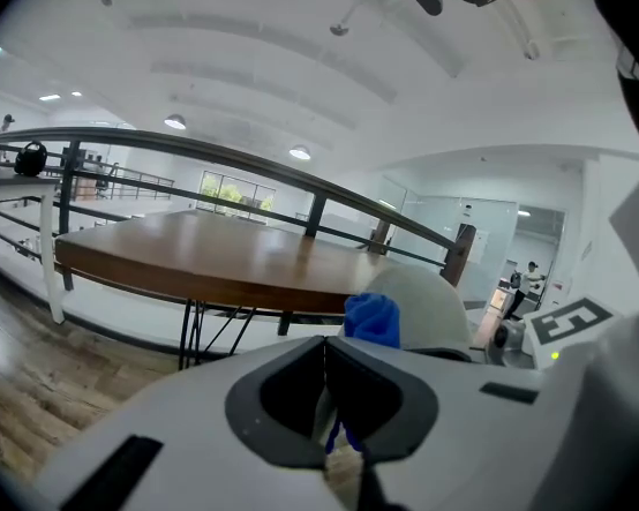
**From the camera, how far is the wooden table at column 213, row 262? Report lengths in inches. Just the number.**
7.2

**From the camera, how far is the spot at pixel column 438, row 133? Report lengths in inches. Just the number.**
70.3

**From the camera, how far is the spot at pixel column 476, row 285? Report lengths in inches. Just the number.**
103.1

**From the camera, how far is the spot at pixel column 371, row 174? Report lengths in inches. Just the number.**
142.4

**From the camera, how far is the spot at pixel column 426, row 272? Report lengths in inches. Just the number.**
9.4

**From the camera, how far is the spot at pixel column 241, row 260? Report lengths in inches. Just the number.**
8.8

